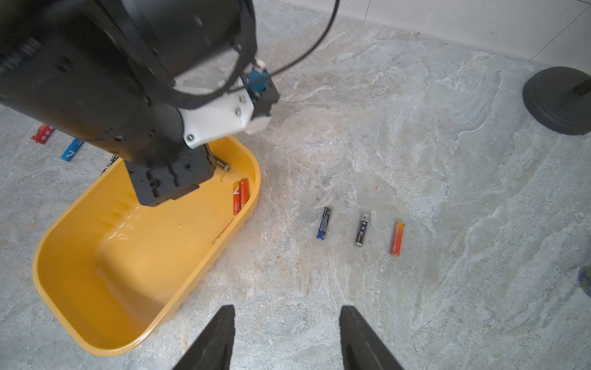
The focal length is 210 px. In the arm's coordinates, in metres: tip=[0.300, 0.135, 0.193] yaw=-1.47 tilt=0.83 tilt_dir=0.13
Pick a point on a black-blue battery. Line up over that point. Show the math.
Black-blue battery: pixel (321, 235)
Going straight down, the gripper lands at: (292, 293)
Offset right in the image ≈ 0.040 m
Offset up in the image ≈ 0.066 m
Image right, in the arm's axes = (cos(yaw), sin(yaw)) = (cos(-1.47), sin(-1.47)) = (0.101, -0.995)
Image up, in the arm's axes = (-sin(yaw), cos(yaw)) = (0.995, 0.101)
Move = offset right * image right + offset up * image up = 0.040 * (0.101, -0.995) + 0.066 * (0.995, 0.101) = (0.070, -0.033) m
Goal = tip + move = (0.300, 0.135) + (0.070, -0.033) = (0.370, 0.102) m
Distance to move = sqrt(0.070^2 + (-0.033)^2) = 0.077 m
Already lined up (within 0.02 m)? 0.077 >= 0.02, so no
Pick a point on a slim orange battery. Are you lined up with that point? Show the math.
Slim orange battery: pixel (243, 187)
Going straight down, the gripper lands at: (292, 293)
Offset right in the image ≈ -0.071 m
Offset up in the image ≈ 0.132 m
Image right, in the arm's axes = (cos(yaw), sin(yaw)) = (cos(-1.47), sin(-1.47)) = (0.101, -0.995)
Image up, in the arm's axes = (-sin(yaw), cos(yaw)) = (0.995, 0.101)
Move = offset right * image right + offset up * image up = -0.071 * (0.101, -0.995) + 0.132 * (0.995, 0.101) = (0.124, 0.084) m
Goal = tip + move = (0.300, 0.135) + (0.124, 0.084) = (0.424, 0.219) m
Distance to move = sqrt(0.124^2 + 0.084^2) = 0.150 m
Lined up (within 0.02 m)? 0.150 >= 0.02, so no
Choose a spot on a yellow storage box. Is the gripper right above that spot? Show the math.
Yellow storage box: pixel (124, 257)
Going straight down, the gripper lands at: (292, 293)
Offset right in the image ≈ -0.231 m
Offset up in the image ≈ 0.040 m
Image right, in the arm's axes = (cos(yaw), sin(yaw)) = (cos(-1.47), sin(-1.47)) = (0.101, -0.995)
Image up, in the arm's axes = (-sin(yaw), cos(yaw)) = (0.995, 0.101)
Move = offset right * image right + offset up * image up = -0.231 * (0.101, -0.995) + 0.040 * (0.995, 0.101) = (0.016, 0.234) m
Goal = tip + move = (0.300, 0.135) + (0.016, 0.234) = (0.316, 0.369) m
Distance to move = sqrt(0.016^2 + 0.234^2) = 0.235 m
Lined up (within 0.02 m)? 0.235 >= 0.02, so no
